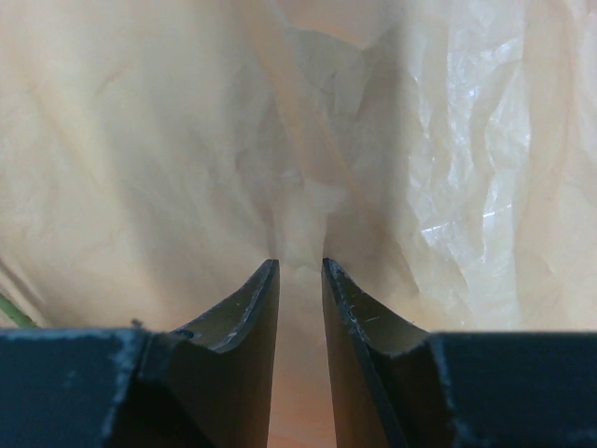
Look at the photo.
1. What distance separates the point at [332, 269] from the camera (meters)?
About 0.125 meters.
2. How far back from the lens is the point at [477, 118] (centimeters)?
About 11.8 centimeters.
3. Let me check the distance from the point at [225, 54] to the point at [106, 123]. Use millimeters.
About 63 millimeters.
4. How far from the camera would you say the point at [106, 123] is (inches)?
About 6.0 inches.
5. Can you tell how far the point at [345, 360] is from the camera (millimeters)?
About 71 millimeters.
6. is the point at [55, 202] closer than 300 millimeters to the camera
Yes.
